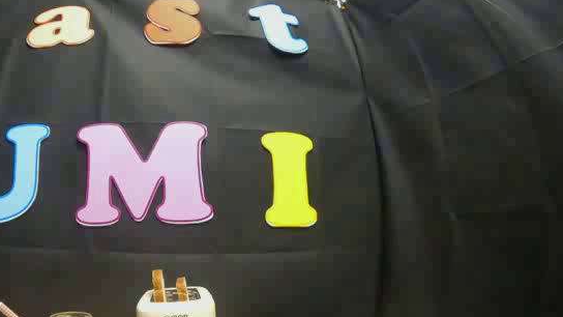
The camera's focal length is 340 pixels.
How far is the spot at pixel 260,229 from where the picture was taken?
32.9 inches.
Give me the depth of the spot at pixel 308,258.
33.9 inches.
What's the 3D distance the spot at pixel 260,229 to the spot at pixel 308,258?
6.4 inches.
